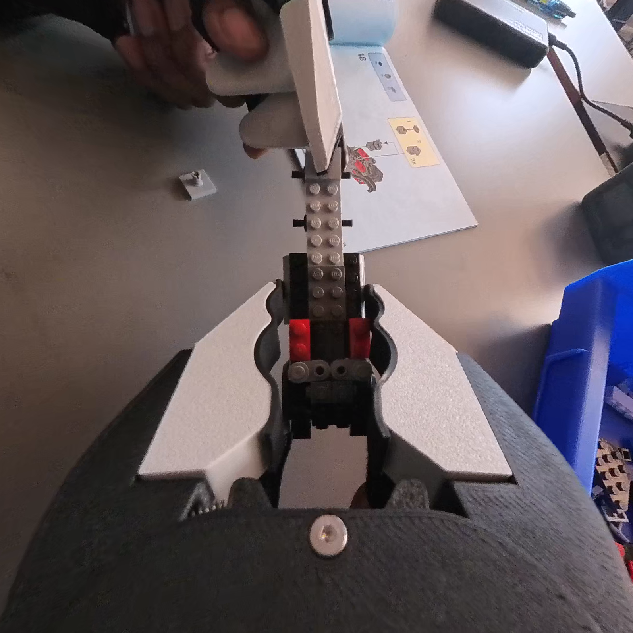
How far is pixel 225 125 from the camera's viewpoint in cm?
22.6

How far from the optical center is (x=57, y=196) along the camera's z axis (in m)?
0.183

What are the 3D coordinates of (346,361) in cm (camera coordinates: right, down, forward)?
(1.2, 1.7, 12.3)

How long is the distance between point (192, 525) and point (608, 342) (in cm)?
22.1

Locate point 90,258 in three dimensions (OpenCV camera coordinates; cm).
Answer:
(-11.9, -3.1, 17.5)

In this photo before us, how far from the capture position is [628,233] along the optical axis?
0.251m

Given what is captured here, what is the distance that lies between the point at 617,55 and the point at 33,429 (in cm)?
72.5

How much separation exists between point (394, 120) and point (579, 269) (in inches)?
7.93

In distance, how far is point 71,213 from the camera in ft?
0.595

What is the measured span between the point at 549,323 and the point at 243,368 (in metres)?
0.246

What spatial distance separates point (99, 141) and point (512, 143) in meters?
0.338

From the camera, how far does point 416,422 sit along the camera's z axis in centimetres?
7.3

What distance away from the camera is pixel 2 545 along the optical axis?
0.132 metres

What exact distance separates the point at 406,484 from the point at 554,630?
26 mm

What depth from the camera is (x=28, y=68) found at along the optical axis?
204 millimetres

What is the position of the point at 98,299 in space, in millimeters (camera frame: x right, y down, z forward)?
(-111, -9, 170)

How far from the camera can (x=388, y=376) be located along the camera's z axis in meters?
0.086

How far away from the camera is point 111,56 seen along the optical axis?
22.8 centimetres
